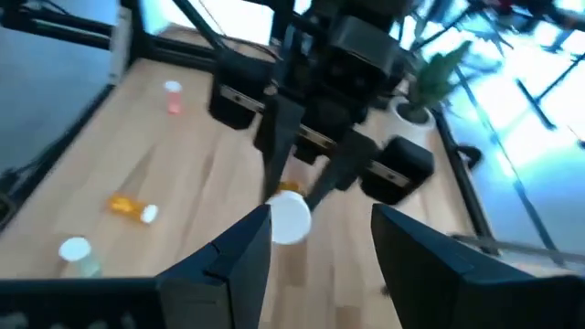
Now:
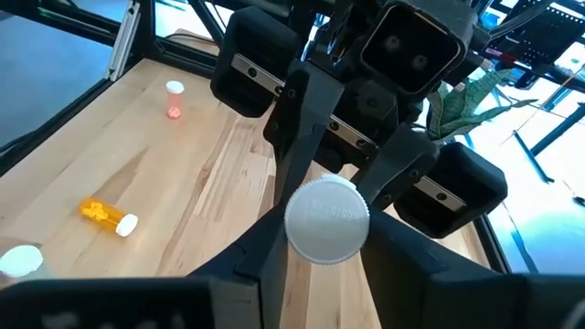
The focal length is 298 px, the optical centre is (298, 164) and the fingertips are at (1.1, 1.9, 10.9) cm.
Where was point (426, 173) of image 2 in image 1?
[376, 160]
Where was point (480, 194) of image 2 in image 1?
[417, 173]
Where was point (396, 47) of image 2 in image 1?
[339, 74]
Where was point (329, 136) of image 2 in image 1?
[302, 139]
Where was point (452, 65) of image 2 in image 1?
[382, 82]
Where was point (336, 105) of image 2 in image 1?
[301, 121]
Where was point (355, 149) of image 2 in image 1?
[322, 147]
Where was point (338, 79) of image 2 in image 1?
[301, 102]
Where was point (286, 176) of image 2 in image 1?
[268, 179]
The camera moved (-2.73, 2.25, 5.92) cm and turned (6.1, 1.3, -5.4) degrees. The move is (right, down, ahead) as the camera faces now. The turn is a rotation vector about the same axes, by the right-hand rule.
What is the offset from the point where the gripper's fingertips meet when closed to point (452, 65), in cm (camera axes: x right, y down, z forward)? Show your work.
Same point in image 1: (382, 82)
Lens distortion: small
With the camera's turn undone = (382, 82) rotated by (-6.1, -1.3, 5.4) degrees = (379, 123)
Shift in x = 379 - 452 = -73 px
Pixels from centre = 379 - 298 = 81 px
Depth = (focal length × move right - pixels from centre × move ahead) / shift = (298 × (-2.73) - 81 × 5.92) / (-73) = (-813.54 - 479.52) / (-73) = -1293.06 / (-73) = 17.7 cm
Right of the camera = (x - centre x) × depth / focal length = (452 - 298) × 17.7 / 298 = 9.1 cm
Down from the camera = (y - centre y) × depth / focal length = (65 - 164) × 17.7 / 298 = -5.9 cm
Offset = (right, down, depth) - fingertips = (9.1, -5.9, 17.7) - (1.1, 1.9, 10.9) = (8.0, -7.8, 6.8) cm
Between the fingers? no
